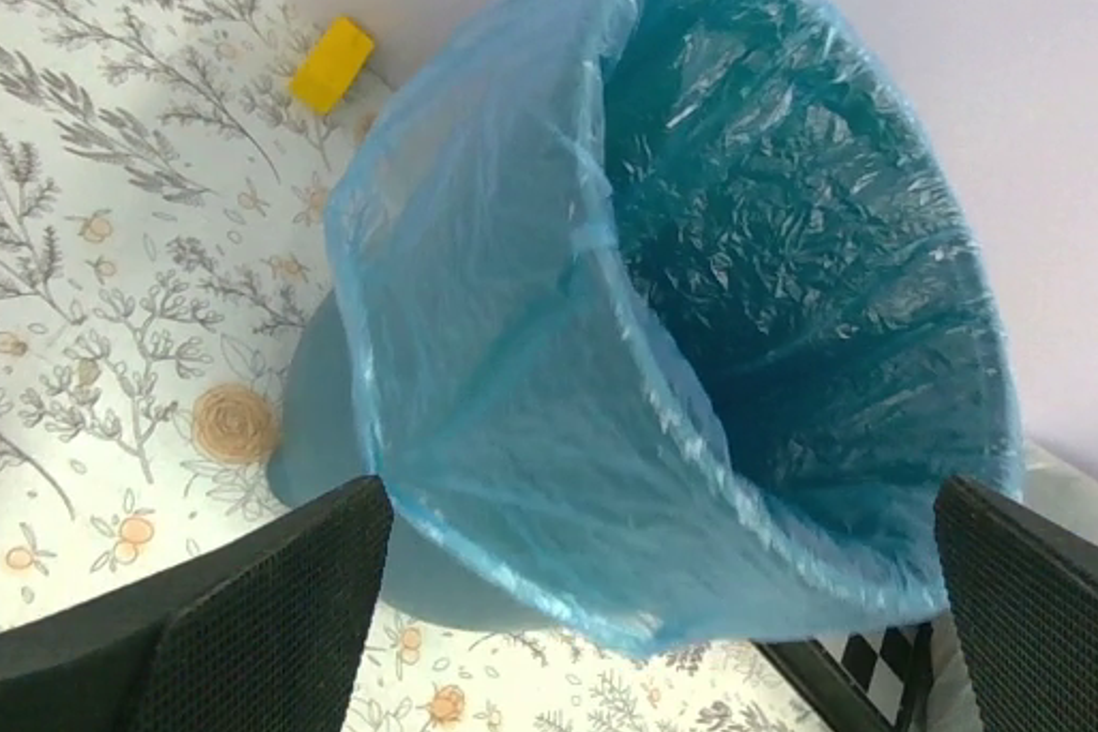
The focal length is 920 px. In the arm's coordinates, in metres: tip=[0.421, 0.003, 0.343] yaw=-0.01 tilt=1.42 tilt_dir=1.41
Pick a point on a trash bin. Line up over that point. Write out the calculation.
Trash bin: pixel (651, 364)
Going straight down, the gripper lands at: (75, 695)
Error right in the image ≈ 0.047 m
Error up in the image ≈ 0.060 m
Image right, in the arm's axes = (cos(yaw), sin(yaw)) = (cos(-0.01), sin(-0.01)) = (1.000, -0.010)
Image up, in the arm's axes = (-sin(yaw), cos(yaw)) = (0.010, 1.000)
Move = error right * image right + error up * image up = 0.047 * (1.000, -0.010) + 0.060 * (0.010, 1.000) = (0.048, 0.060) m
Goal = tip + move = (0.421, 0.003) + (0.048, 0.060) = (0.469, 0.063) m
Length of the move = sqrt(0.048^2 + 0.060^2) = 0.077 m
Already lined up (within 0.02 m)? 0.077 >= 0.02, so no
